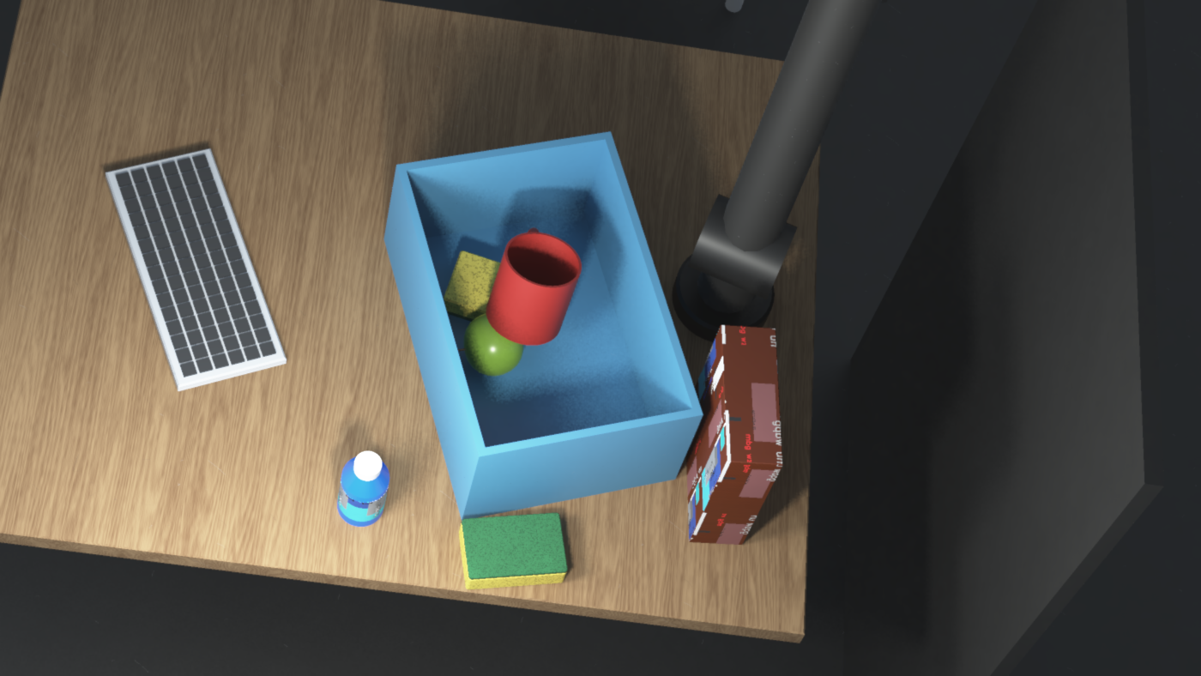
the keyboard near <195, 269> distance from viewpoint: 3.1 m
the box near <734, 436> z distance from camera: 2.8 m
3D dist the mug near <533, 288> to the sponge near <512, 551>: 0.3 m
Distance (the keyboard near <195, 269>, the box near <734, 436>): 0.7 m
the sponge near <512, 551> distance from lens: 2.9 m
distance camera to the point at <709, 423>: 2.9 m
